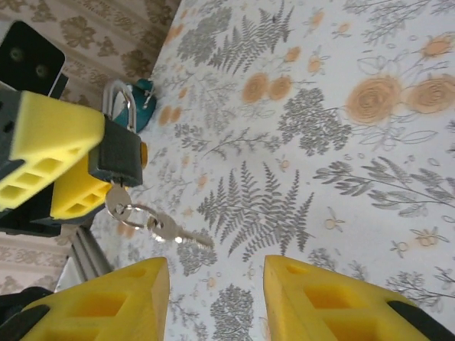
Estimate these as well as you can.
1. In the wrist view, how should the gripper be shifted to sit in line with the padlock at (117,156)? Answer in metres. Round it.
0.05 to the left; 0.01 up
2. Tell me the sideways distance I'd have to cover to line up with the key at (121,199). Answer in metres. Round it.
0.04 to the left
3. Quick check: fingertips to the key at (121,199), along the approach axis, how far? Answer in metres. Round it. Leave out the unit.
0.05
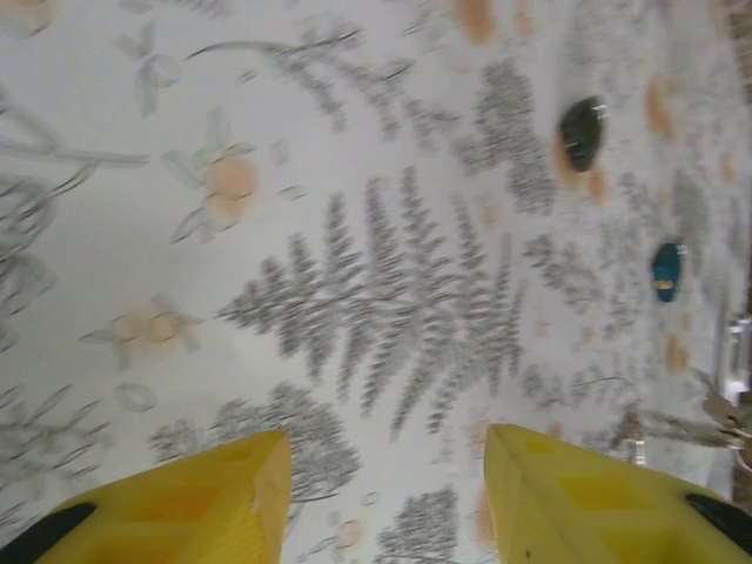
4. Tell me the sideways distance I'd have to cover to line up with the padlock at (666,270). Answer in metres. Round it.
0.23 to the right
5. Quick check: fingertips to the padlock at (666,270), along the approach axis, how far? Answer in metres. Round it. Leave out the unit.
0.27
